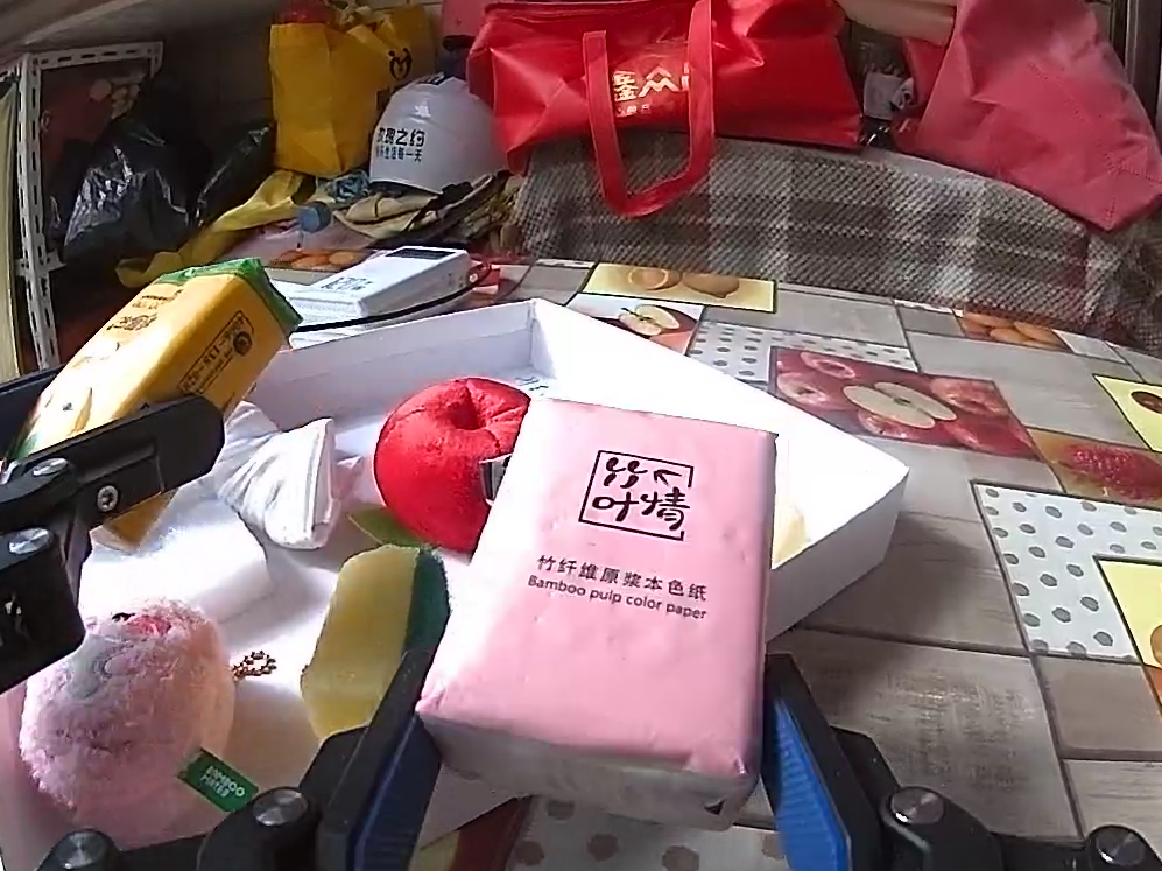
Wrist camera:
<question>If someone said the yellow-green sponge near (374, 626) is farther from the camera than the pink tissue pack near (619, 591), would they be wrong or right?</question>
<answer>Right.</answer>
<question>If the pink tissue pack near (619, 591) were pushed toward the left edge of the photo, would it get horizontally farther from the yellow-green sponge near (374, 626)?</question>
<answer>No.</answer>
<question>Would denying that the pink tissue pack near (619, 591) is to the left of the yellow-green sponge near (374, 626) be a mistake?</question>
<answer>No.</answer>
